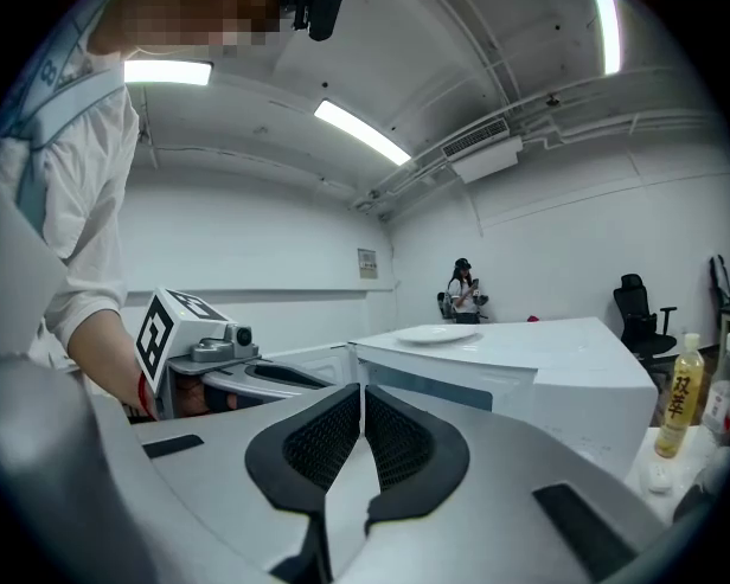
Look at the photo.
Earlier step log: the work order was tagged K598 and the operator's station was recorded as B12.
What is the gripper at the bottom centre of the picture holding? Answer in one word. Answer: Nothing
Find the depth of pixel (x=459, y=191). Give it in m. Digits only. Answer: 2.54
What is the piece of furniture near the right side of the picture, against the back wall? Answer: A black office chair
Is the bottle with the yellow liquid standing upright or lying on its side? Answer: The bottle is standing upright.
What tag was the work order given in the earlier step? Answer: K598
